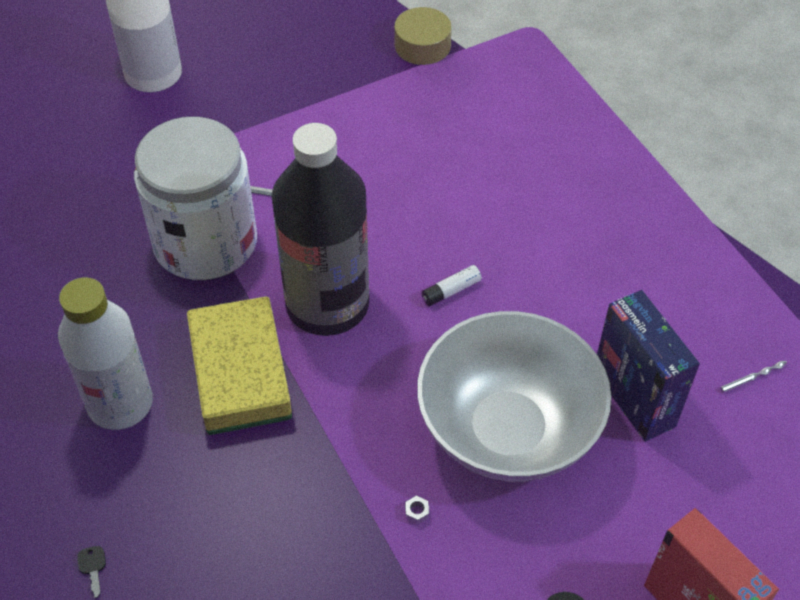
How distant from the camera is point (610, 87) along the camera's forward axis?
209.8cm

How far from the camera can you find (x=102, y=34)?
3.833ft

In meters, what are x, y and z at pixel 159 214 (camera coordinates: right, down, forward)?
(-0.186, -0.066, 0.925)

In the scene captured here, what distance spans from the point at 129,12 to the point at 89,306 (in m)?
0.354

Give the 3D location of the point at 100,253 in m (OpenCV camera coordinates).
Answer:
(-0.252, -0.039, 1.007)

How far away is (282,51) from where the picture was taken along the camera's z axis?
45.47 inches

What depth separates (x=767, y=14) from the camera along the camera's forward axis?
2213 millimetres

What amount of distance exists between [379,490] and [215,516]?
12.0 cm

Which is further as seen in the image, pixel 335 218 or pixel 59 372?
pixel 59 372

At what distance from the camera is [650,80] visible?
2.109 m

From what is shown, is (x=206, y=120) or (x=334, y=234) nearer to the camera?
(x=334, y=234)

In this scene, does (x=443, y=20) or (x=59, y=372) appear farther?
(x=443, y=20)

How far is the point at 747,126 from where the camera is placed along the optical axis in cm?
204.3

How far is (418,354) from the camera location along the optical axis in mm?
947

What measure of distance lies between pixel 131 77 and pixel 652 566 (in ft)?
2.128

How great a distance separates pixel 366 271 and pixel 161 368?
17.9cm

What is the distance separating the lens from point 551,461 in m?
0.876

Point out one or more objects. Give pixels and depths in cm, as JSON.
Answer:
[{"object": "sponge", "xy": [238, 365], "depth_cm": 90.8}]
